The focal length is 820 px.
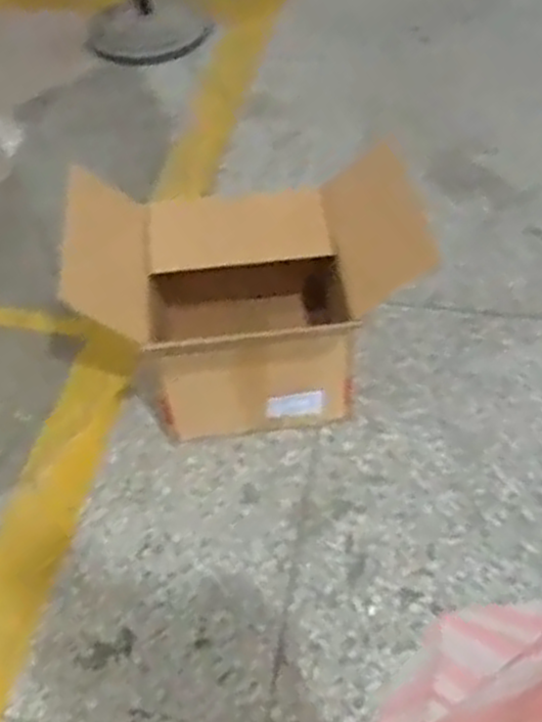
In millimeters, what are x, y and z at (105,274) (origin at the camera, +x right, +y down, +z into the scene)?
(-281, -149, 1374)

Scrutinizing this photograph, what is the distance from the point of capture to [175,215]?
1.489 m

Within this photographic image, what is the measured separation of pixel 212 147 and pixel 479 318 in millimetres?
904

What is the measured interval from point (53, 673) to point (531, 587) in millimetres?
806

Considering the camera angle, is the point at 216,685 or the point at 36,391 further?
the point at 36,391

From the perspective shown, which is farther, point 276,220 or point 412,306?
point 412,306

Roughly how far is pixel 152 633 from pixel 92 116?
146.4cm

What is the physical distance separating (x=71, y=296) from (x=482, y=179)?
1071 mm

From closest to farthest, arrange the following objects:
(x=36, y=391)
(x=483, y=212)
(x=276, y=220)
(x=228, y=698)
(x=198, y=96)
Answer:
(x=228, y=698)
(x=276, y=220)
(x=36, y=391)
(x=483, y=212)
(x=198, y=96)

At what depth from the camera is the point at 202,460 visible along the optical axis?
1620 millimetres

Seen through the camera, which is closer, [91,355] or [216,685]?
[216,685]

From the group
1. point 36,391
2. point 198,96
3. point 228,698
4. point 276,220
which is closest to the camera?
point 228,698

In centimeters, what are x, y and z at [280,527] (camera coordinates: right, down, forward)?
(1.6, 29.5, 151.2)

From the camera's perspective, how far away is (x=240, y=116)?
2.281 metres

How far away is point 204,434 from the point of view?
157.9cm

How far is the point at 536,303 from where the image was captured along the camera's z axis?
1863mm

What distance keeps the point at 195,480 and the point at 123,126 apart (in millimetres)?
1165

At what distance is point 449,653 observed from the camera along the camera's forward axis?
0.442 metres

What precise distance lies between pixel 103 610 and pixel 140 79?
156.1 cm

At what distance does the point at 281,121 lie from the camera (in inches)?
88.91

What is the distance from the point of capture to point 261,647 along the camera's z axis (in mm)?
1398

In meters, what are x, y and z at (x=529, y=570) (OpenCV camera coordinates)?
(0.440, 0.352, 1.452)

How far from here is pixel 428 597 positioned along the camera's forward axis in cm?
144.1
